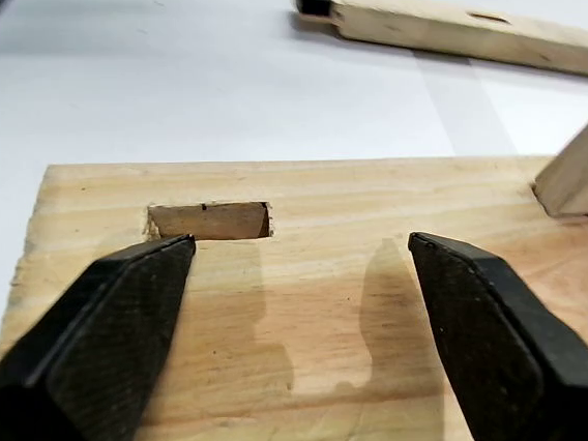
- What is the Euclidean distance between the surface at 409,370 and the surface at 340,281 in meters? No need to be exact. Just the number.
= 0.03
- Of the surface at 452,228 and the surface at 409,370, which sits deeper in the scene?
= surface at 452,228
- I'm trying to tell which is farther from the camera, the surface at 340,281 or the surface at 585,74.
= surface at 585,74
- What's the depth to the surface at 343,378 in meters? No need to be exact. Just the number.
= 0.09
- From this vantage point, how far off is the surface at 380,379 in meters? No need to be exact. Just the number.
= 0.09
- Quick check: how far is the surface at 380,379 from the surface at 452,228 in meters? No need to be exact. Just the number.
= 0.06
